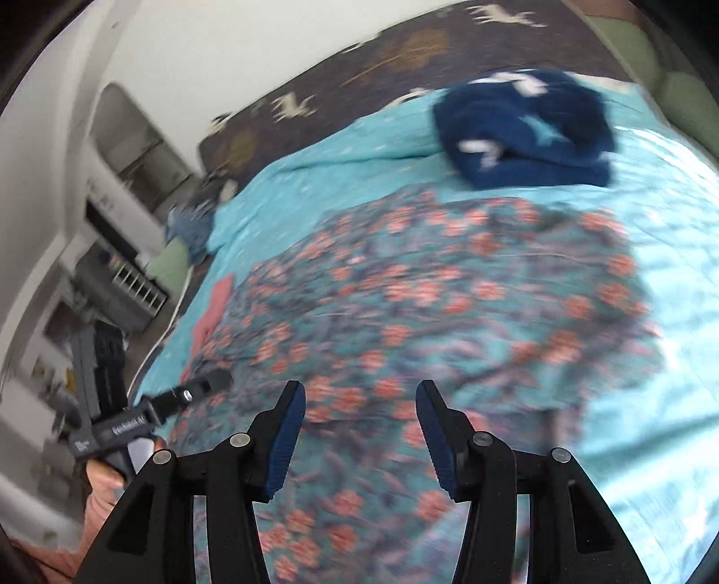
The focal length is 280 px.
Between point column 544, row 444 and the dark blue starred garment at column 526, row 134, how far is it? The vector from the dark blue starred garment at column 526, row 134 to point column 544, row 444 has a length of 24.8 centimetres.
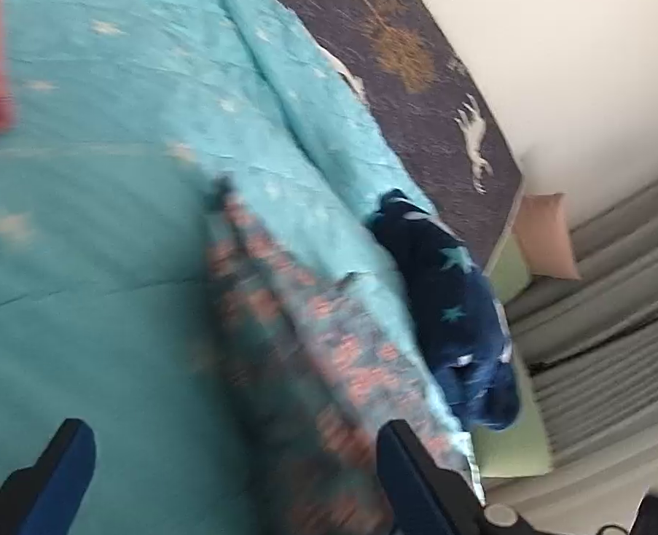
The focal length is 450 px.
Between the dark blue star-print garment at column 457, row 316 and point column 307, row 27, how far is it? The vector from point column 307, row 27 to the dark blue star-print garment at column 457, row 316 has a length of 67.5 centimetres.
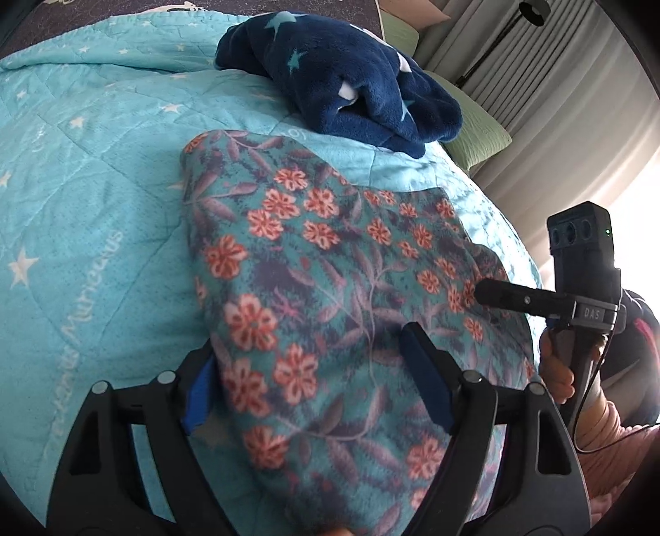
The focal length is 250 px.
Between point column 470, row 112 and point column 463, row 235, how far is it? The vector from point column 463, row 235 to point column 470, row 112 has a length of 92.0 centimetres.
